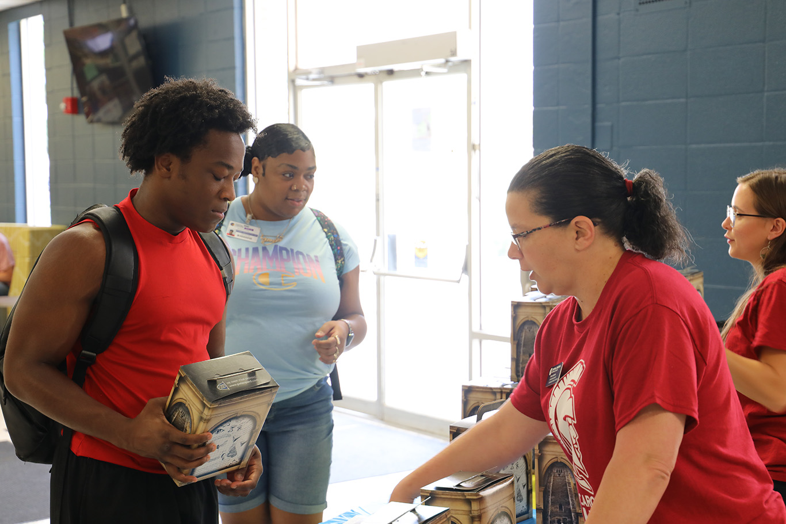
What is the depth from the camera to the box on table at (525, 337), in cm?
210.9
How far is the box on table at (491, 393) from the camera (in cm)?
213.7
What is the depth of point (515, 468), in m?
1.69
